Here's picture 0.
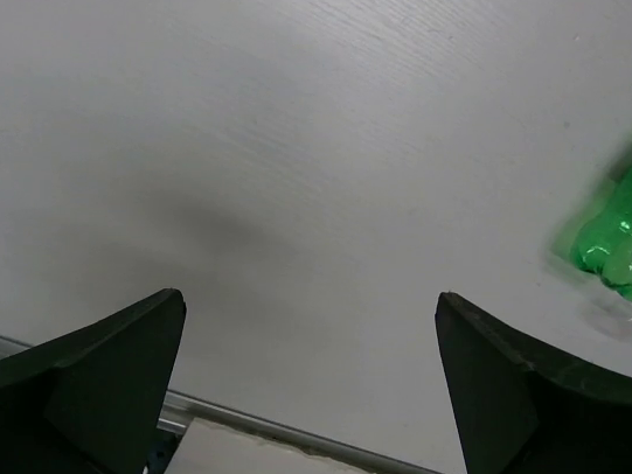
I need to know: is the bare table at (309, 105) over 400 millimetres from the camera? No.
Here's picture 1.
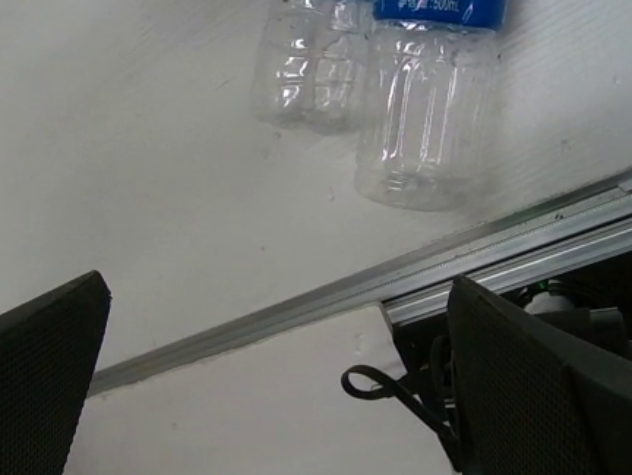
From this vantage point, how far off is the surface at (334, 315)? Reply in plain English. I'd estimate 399 millimetres.
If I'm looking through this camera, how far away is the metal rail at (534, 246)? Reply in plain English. The metal rail at (534, 246) sits about 339 millimetres away.
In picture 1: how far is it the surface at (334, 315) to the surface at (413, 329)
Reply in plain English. About 55 millimetres, straight-line.
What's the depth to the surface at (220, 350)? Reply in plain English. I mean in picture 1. Depth: 450 millimetres.
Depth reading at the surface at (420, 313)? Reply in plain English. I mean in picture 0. Estimated at 349 millimetres.
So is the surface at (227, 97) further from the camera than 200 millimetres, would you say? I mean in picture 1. Yes.
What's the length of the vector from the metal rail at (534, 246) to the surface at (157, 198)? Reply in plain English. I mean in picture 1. Estimated: 271 millimetres.
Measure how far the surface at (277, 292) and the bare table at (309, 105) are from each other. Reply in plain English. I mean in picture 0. My estimate is 131 millimetres.
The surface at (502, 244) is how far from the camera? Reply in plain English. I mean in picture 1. It's 346 millimetres away.
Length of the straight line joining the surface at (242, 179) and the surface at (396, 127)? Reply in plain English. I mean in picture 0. About 105 millimetres, straight-line.
